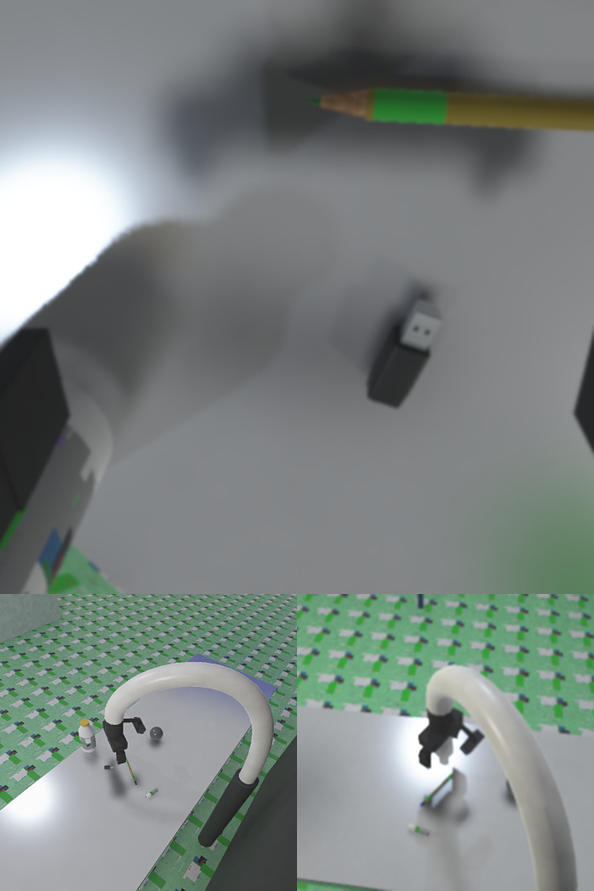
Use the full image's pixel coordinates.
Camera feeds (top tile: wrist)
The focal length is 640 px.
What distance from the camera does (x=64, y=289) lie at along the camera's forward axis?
19.7 centimetres

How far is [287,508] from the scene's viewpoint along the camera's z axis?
0.787ft

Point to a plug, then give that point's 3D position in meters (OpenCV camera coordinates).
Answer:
(404, 356), at (0.032, 0.017, 0.186)

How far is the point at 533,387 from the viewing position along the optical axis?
0.202 metres

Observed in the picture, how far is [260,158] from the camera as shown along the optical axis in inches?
6.66

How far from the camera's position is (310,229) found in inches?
7.05

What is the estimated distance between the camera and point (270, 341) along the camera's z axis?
0.201 metres

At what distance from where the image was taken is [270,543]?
0.251m
